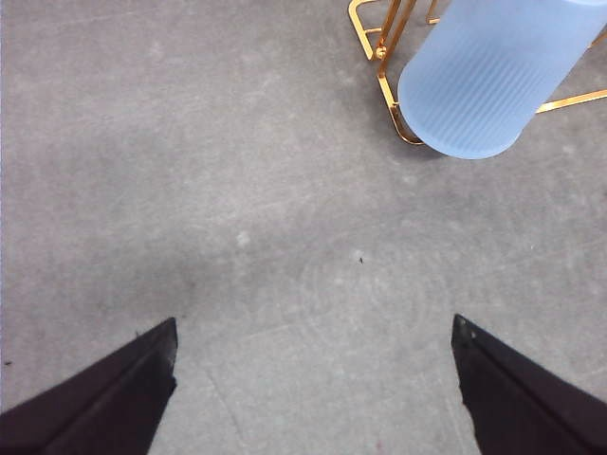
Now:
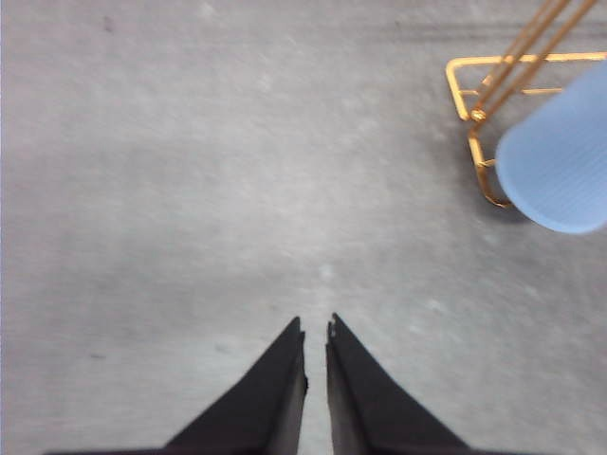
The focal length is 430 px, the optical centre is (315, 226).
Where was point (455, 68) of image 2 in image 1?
[359, 7]
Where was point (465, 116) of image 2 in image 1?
[371, 55]
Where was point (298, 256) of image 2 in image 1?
[212, 227]
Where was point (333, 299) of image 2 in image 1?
[253, 265]
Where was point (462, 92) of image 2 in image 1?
[367, 31]
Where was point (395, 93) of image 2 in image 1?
[296, 41]
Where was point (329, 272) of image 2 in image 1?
[246, 239]
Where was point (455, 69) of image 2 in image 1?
[359, 8]
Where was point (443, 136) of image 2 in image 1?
[352, 81]
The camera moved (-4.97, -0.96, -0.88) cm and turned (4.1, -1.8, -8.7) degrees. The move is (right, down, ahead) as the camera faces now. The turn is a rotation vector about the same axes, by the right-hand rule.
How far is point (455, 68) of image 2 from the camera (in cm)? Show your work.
In image 1: (359, 7)
Lens distortion: small
With the camera's turn undone = (359, 7) rotated by (-4.1, 1.8, 8.7) degrees = (401, 53)
Parallax in x = 401 − 455 = -54 px
Pixels from centre = 401 − 315 = 86 px
Depth = (focal length × move right − pixels from centre × move ahead) / parallax = (430 × (-4.97) − 86 × (-0.88)) / (-54) = (-2137.1 − (-75.68)) / (-54) = -2061.42 / (-54) = 38.2 cm
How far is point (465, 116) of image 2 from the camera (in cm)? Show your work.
In image 1: (371, 55)
Lens distortion: small
With the camera's turn undone = (371, 55) rotated by (-4.1, 1.8, 8.7) degrees = (406, 100)
Parallax in x = 406 − 465 = -59 px
Pixels from centre = 406 − 315 = 91 px
Depth = (focal length × move right − pixels from centre × move ahead) / parallax = (430 × (-4.97) − 91 × (-0.88)) / (-59) = (-2137.1 − (-80.08)) / (-59) = -2057.02 / (-59) = 34.9 cm
